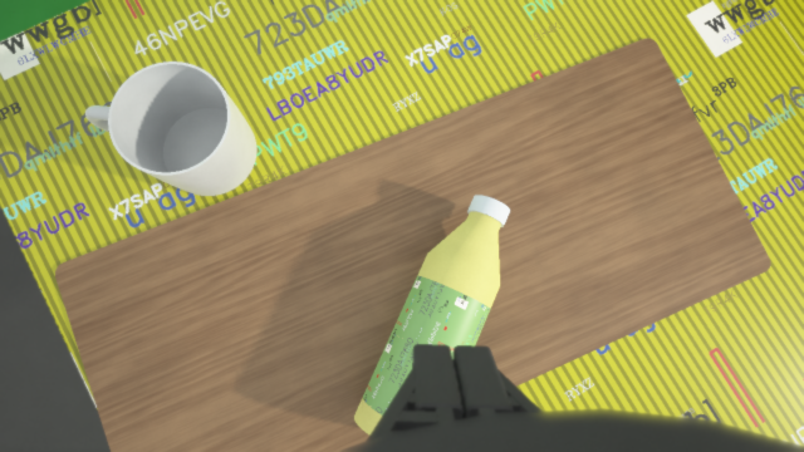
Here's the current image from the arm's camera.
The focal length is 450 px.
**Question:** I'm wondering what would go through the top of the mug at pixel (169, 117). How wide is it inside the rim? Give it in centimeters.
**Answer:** about 8cm

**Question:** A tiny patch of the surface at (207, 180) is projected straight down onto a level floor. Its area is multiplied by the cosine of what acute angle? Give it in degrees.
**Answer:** about 89 degrees

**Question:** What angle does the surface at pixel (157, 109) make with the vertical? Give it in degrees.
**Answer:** about 2 degrees

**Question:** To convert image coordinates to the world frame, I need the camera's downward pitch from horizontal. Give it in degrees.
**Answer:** about 81 degrees

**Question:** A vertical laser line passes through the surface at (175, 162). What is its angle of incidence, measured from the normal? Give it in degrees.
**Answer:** about 0 degrees

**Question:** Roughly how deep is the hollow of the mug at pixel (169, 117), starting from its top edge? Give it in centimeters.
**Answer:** about 7cm

